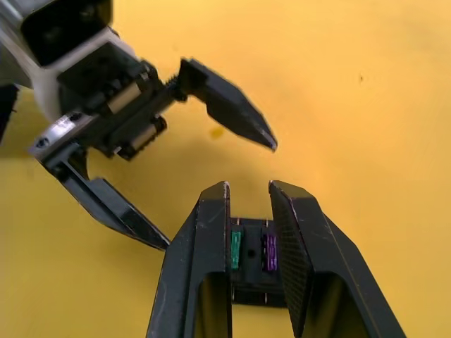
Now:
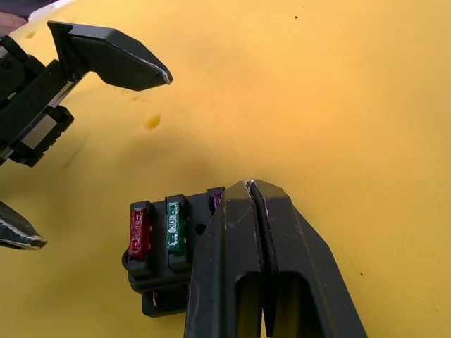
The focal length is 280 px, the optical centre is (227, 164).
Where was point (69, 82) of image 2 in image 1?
[174, 100]
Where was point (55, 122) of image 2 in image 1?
[155, 131]
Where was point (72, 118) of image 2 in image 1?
[166, 128]
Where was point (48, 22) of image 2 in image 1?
[184, 60]
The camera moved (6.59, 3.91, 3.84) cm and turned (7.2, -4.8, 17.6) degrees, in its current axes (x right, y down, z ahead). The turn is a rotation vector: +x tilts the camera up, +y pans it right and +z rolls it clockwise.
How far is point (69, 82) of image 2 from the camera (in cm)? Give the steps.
In image 1: (174, 100)
Lens distortion: small
With the camera's turn undone = (174, 100) rotated by (-7.2, 4.8, -17.6) degrees = (187, 151)
Parallax in x = 187 - 69 = 118 px
Pixels from centre = 187 - 227 = -40 px
Depth = (focal length * move right - pixels from centre * move ahead) / parallax = (280 * 6.59 - (-40) * 3.84) / 118 = (1845.2 - (-153.6)) / 118 = 1998.8 / 118 = 16.9 cm
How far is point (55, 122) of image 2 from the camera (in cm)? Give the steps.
In image 1: (155, 131)
Lens distortion: small
With the camera's turn undone = (155, 131) rotated by (-7.2, 4.8, -17.6) degrees = (178, 185)
Parallax in x = 178 - 55 = 123 px
Pixels from centre = 178 - 227 = -49 px
Depth = (focal length * move right - pixels from centre * move ahead) / parallax = (280 * 6.59 - (-49) * 3.84) / 123 = (1845.2 - (-188.16)) / 123 = 2033.36 / 123 = 16.5 cm
